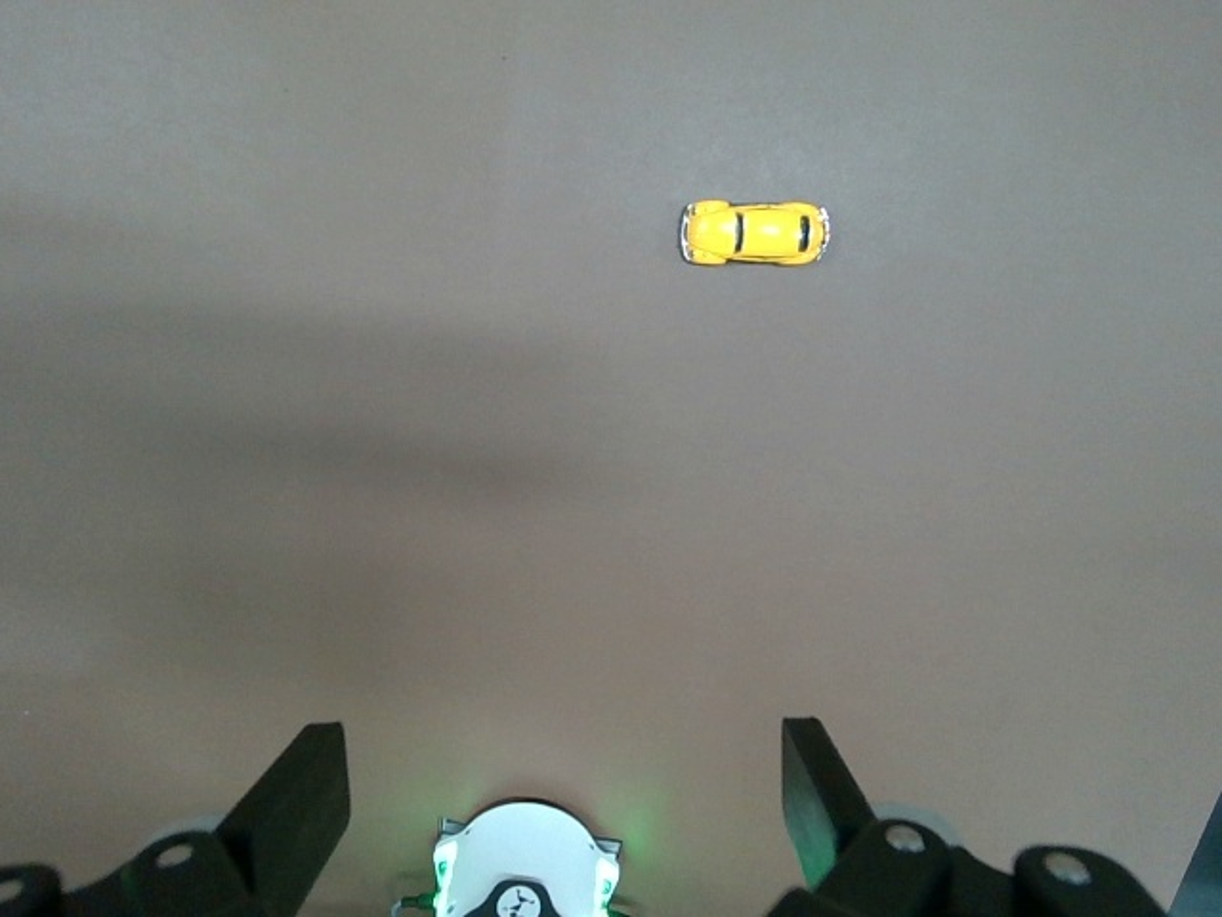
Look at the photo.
length (the yellow beetle car at (718, 230)): 113 millimetres
the yellow beetle car at (718, 230) aperture needed: 41 millimetres
the yellow beetle car at (718, 230) range from camera: 548 millimetres
